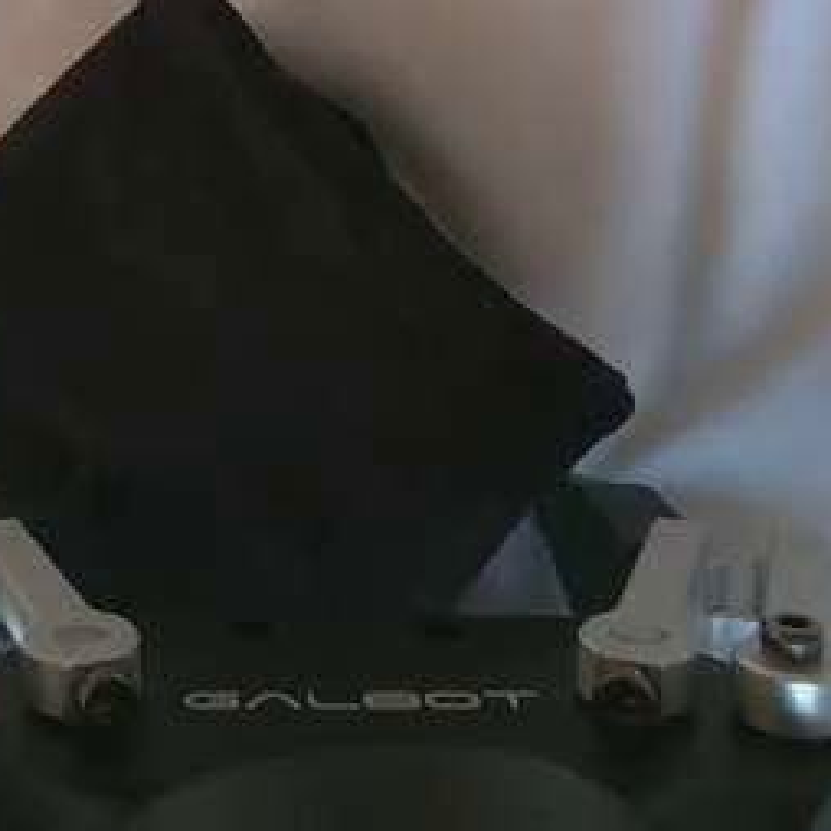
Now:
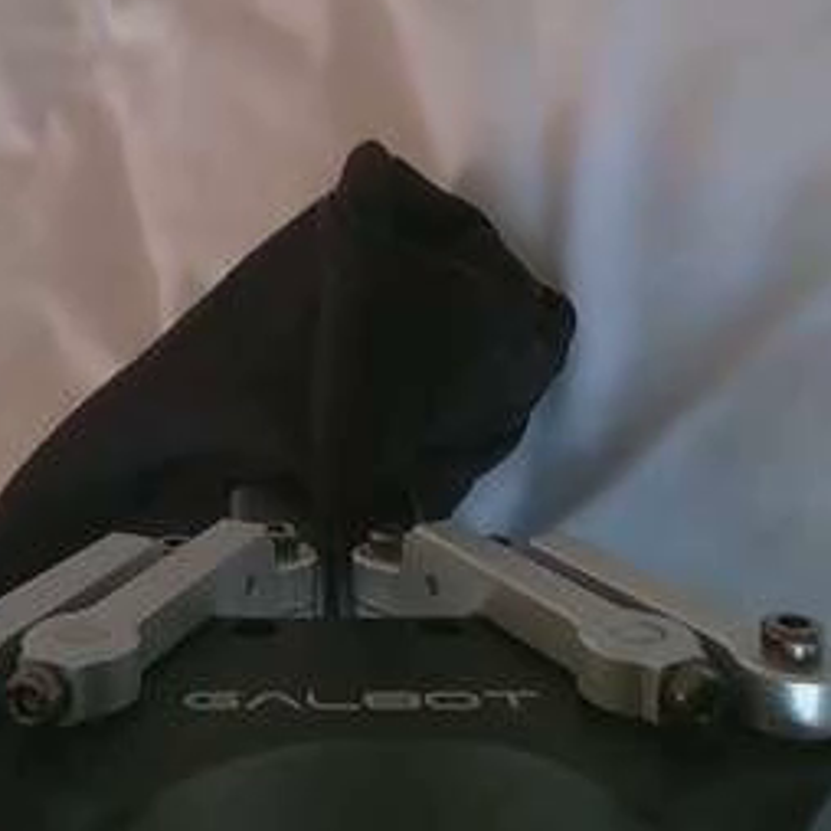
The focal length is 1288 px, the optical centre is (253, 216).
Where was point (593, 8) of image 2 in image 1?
out of view
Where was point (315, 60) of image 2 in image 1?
out of view
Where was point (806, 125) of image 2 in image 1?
out of view
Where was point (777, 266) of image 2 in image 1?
out of view
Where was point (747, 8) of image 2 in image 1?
out of view
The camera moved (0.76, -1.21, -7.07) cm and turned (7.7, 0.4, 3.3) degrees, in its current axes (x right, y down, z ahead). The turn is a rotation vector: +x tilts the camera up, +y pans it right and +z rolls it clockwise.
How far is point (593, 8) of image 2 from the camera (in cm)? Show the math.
Same point in image 1: out of view, so can't triangulate
Depth ~ 29.6 cm
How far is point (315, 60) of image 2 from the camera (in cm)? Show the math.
Same point in image 1: out of view, so can't triangulate
Depth ~ 35.0 cm
